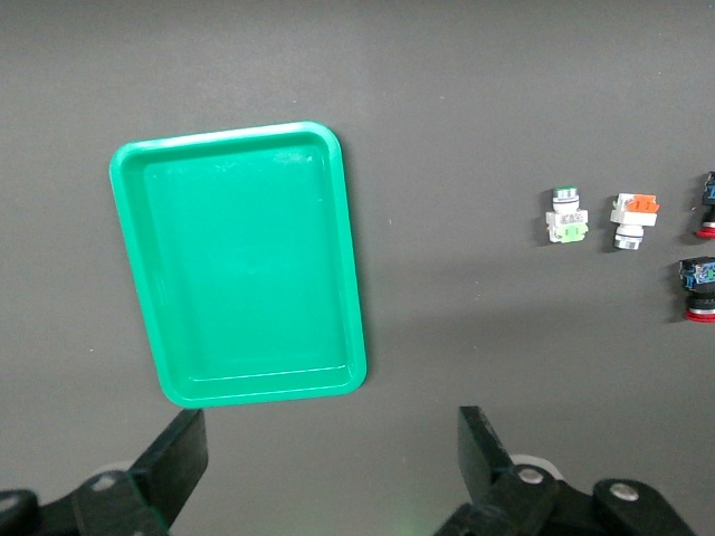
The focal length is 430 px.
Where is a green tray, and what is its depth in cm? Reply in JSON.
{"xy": [125, 223], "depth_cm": 49.7}
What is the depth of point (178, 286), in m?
0.543
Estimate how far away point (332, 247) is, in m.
0.528
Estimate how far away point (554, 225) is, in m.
0.496
